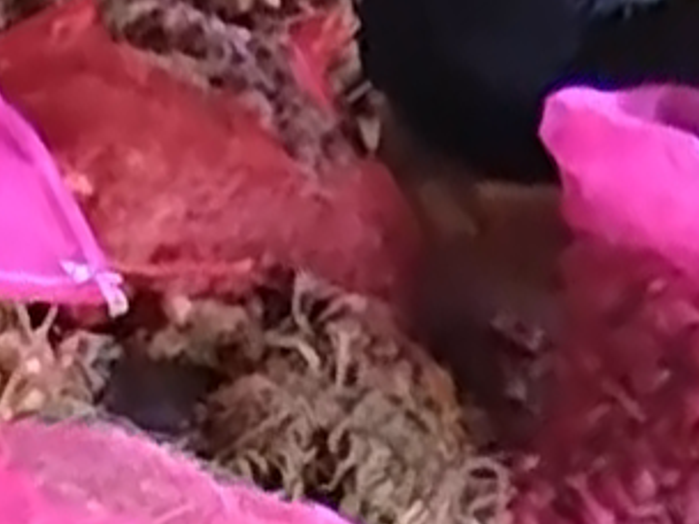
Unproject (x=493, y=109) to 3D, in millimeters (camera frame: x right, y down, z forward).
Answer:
(142, -151, 1653)

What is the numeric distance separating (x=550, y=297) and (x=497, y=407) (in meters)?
0.122

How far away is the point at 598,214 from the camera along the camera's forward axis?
4.511 feet

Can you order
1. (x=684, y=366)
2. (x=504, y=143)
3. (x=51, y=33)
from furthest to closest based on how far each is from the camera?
(x=51, y=33), (x=504, y=143), (x=684, y=366)

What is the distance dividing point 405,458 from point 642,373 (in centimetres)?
19.7

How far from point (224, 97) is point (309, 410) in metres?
0.383

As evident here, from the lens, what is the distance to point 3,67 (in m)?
1.870

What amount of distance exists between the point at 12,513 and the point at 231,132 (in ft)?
3.243

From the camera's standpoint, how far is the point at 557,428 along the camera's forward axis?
1336 mm

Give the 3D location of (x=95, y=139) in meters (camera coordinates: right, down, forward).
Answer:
(-0.231, -0.111, 1.496)

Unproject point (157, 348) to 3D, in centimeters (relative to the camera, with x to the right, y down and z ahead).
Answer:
(-16.7, 7.5, 142.4)

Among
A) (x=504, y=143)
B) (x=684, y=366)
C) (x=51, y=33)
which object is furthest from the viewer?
(x=51, y=33)

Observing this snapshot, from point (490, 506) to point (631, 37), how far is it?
1.736ft

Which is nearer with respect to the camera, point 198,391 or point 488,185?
point 198,391

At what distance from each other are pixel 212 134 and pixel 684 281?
1.491ft

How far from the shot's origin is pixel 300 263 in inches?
59.48

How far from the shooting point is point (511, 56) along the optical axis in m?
1.634

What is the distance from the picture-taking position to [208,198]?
1.504m

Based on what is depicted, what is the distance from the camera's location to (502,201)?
164.8cm

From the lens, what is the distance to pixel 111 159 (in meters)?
1.419

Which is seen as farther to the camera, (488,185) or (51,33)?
(51,33)

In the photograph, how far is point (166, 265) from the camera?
1437 millimetres

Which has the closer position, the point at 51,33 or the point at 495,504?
the point at 495,504
